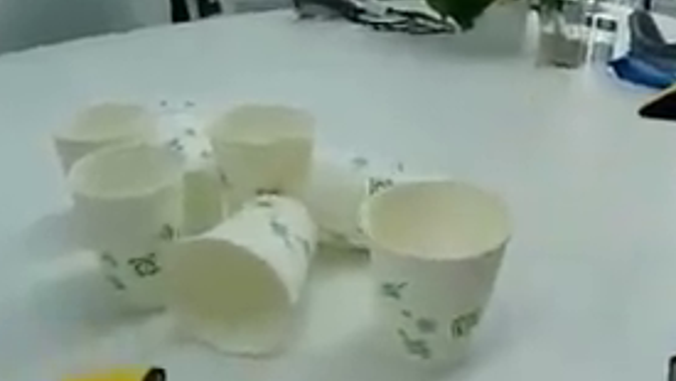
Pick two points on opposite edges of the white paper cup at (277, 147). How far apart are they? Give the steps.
True size ~ 6.4 cm
Opposite edges: (217, 161), (313, 140)
Size in the image = sqrt((313 - 217)**2 + (161 - 140)**2) = 98 px
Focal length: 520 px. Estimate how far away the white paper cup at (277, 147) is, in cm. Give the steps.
Distance from the camera = focal length * true size / size in the image = 520 * 6.4 / 98 = 34.0 cm
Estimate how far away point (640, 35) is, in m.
0.84
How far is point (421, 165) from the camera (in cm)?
49.1
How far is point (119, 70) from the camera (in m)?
0.75
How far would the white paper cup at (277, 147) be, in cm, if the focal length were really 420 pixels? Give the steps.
Distance from the camera = focal length * true size / size in the image = 420 * 6.4 / 98 = 27.4 cm
